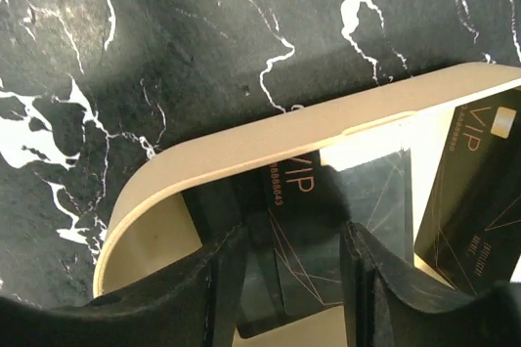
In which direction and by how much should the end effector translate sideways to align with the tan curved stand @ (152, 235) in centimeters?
left 5.3
